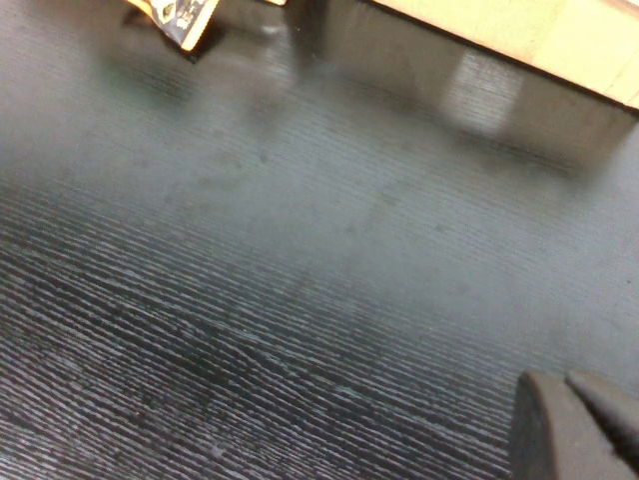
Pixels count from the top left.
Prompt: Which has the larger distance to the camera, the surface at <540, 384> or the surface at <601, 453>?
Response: The surface at <540, 384>

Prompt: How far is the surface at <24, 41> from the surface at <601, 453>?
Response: 51 centimetres

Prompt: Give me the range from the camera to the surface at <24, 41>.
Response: 48 centimetres

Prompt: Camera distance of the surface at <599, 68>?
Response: 46 centimetres

